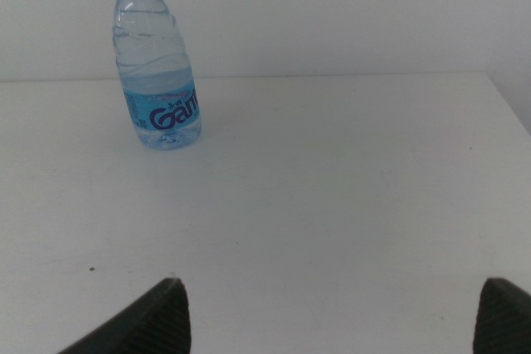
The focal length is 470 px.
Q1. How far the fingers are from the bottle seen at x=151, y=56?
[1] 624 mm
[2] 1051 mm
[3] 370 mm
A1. [3]

